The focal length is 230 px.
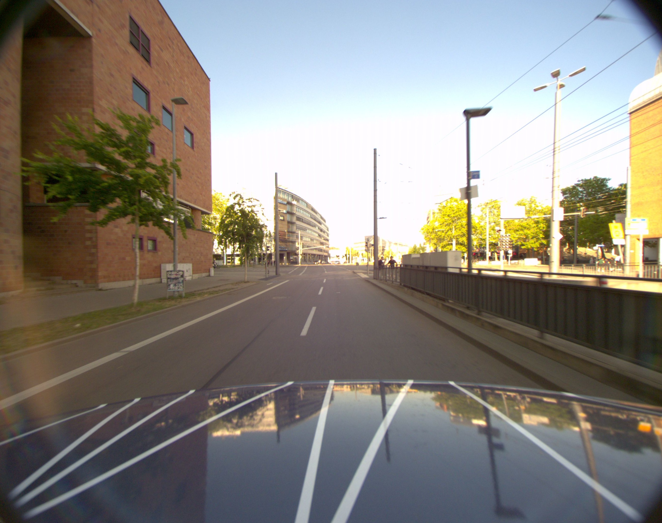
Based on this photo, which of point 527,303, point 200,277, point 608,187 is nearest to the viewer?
point 527,303

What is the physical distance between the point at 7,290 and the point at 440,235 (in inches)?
3207

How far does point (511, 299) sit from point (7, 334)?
1089cm

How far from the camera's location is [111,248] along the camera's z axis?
12.8 meters

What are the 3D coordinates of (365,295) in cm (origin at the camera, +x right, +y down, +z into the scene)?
(150, 145, 1065)

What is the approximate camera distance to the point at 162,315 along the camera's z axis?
25.2 ft

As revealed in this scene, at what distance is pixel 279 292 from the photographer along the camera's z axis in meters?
12.9

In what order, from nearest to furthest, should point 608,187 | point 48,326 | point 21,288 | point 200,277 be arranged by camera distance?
point 48,326
point 21,288
point 200,277
point 608,187

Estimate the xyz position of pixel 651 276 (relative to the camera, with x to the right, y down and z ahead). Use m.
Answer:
(16.18, 0.65, 11.80)

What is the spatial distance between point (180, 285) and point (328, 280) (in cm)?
1068

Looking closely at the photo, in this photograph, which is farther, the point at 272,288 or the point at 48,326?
the point at 272,288

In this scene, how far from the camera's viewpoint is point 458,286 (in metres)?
5.61

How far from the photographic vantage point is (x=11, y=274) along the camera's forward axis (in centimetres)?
899

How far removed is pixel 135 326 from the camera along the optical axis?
661 centimetres

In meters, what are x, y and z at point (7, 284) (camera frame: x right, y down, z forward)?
(-12.31, 0.77, 8.80)

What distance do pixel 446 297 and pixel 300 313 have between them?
14.2 ft

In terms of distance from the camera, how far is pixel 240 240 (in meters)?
17.8

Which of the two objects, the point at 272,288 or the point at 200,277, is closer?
the point at 272,288

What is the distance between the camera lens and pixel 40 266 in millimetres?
11941

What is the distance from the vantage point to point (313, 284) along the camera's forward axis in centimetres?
1607

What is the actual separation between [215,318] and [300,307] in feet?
9.28

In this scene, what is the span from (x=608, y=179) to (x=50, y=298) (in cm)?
8137

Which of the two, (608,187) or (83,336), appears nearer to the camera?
(83,336)
